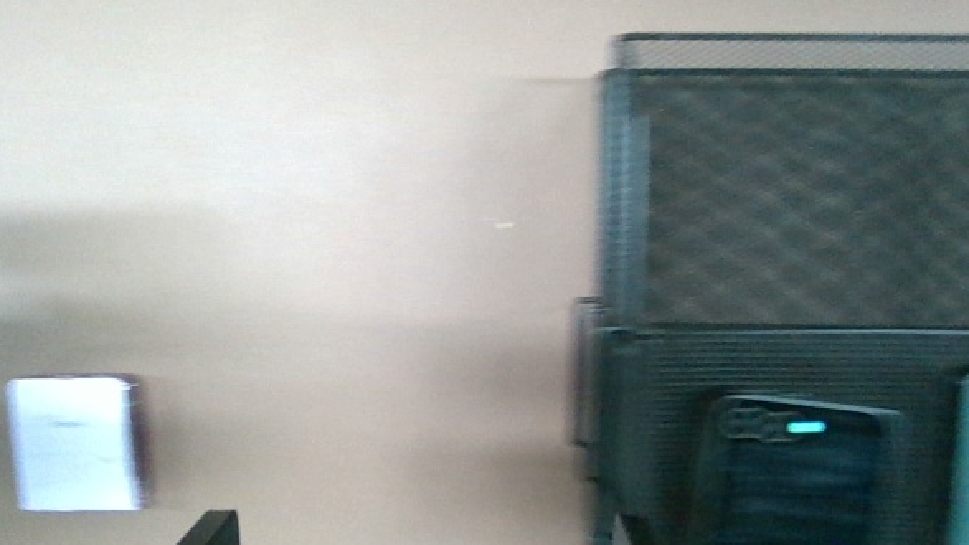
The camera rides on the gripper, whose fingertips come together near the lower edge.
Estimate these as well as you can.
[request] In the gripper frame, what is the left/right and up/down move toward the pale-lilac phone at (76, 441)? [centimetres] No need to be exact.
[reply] It's 24 cm to the left and 6 cm down.
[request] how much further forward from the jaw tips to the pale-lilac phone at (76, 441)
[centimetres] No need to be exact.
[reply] About 23 cm, forward only.
